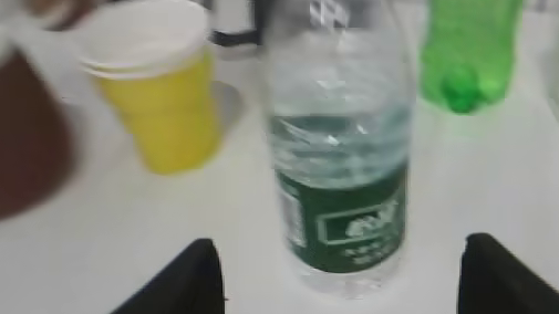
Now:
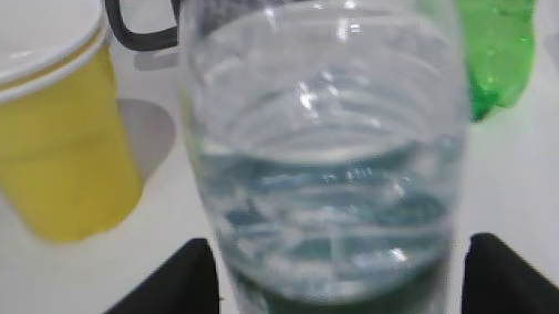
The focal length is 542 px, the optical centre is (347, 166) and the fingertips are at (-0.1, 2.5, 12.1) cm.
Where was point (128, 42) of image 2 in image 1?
[217, 39]
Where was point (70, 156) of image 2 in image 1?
[177, 116]
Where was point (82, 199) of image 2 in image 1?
[181, 145]
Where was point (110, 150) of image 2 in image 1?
[202, 114]
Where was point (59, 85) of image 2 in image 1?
[177, 70]
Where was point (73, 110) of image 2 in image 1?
[183, 86]
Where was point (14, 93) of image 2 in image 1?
[148, 73]
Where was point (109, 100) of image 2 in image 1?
[205, 81]
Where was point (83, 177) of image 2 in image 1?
[184, 130]
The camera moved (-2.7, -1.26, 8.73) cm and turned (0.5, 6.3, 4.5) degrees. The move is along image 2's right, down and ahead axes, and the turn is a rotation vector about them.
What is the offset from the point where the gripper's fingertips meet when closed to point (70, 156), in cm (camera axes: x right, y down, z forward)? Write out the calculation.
Match in image 1: (177, 116)
Lens distortion: small
Corrected for the turn = (177, 116) rotated by (-0.5, -6.3, -4.5) degrees = (106, 135)
Disparity in x = 106 - 70 = 36 px
Pixels from centre = 106 - 347 = -241 px
Depth = (focal length * move right - pixels from centre * move ahead) / disparity = (542 * (-2.7) - (-241) * 8.73) / 36 = (-1463.4 - (-2103.93)) / 36 = 640.53 / 36 = 17.8 cm
Right of the camera = (x - centre x) * depth / focal length = (70 - 347) * 17.8 / 542 = -9.1 cm
Down from the camera = (y - centre y) * depth / focal length = (156 - 166) * 17.8 / 542 = -0.3 cm
Offset = (right, down, depth) - fingertips = (-9.1, -0.3, 17.8) - (-0.1, 2.5, 12.1) = (-9.0, -2.8, 5.7) cm
Between the fingers? no
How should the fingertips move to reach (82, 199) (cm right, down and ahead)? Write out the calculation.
Match in image 1: (181, 145)
Lens distortion: small
Corrected for the turn = (181, 145) rotated by (-0.5, -6.3, -4.5) degrees = (112, 165)
Disparity in y = 165 - 199 = -34 px
Pixels from centre = 165 - 166 = -1 px
Depth = (focal length * move down - pixels from centre * move ahead) / disparity = (542 * (-1.26) - (-1) * 8.73) / (-34) = (-682.92 - (-8.73)) / (-34) = -674.19 / (-34) = 19.8 cm
Right of the camera = (x - centre x) * depth / focal length = (82 - 347) * 19.8 / 542 = -9.7 cm
Down from the camera = (y - centre y) * depth / focal length = (199 - 166) * 19.8 / 542 = 1.2 cm
Offset = (right, down, depth) - fingertips = (-9.7, 1.2, 19.8) - (-0.1, 2.5, 12.1) = (-9.6, -1.3, 7.7) cm
Between the fingers? no
